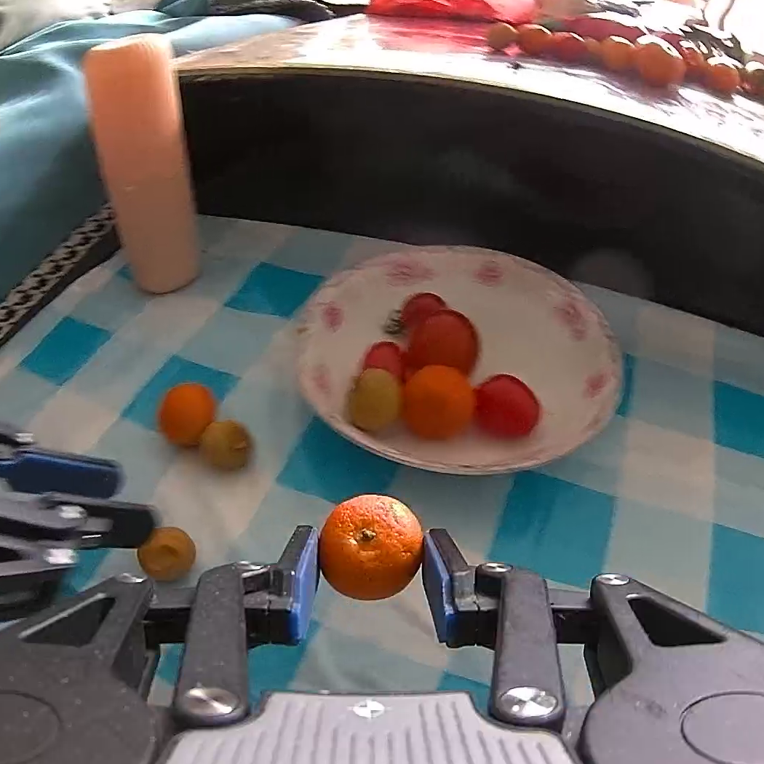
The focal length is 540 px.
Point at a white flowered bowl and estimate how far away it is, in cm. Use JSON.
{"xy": [511, 274], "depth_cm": 32.8}
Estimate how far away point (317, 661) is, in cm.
20.3
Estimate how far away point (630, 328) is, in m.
0.320
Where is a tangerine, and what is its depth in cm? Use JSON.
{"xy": [370, 543], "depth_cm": 13.1}
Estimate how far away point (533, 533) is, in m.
0.238
